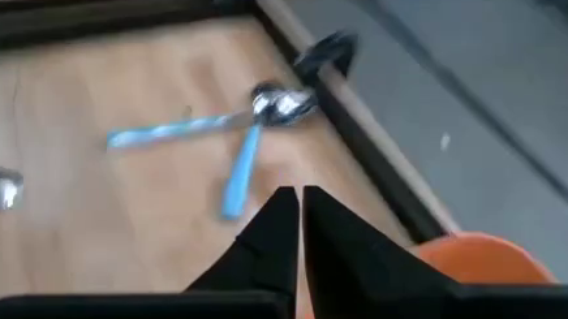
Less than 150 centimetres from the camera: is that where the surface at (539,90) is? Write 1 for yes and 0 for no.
0

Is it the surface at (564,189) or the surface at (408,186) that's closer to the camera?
The surface at (408,186)

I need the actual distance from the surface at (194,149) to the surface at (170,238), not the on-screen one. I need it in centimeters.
8.0 centimetres

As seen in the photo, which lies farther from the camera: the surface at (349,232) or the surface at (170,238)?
The surface at (170,238)

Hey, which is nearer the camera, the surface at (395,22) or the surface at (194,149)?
The surface at (194,149)

